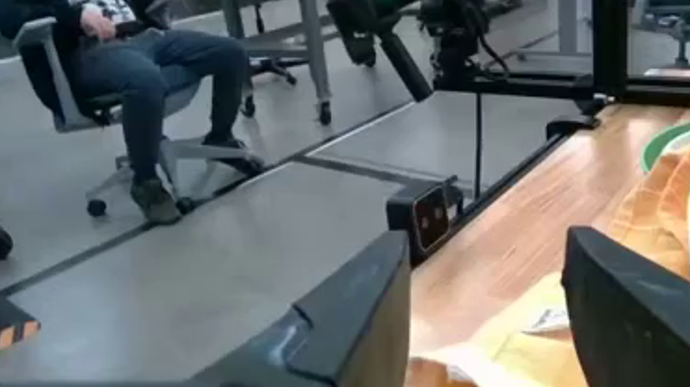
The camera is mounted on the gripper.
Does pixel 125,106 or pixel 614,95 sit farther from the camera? Pixel 125,106 is the farther one.
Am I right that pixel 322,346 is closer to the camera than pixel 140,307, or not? yes
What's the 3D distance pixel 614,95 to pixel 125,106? ~1.94 meters
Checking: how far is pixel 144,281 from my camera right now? About 2.01 meters.
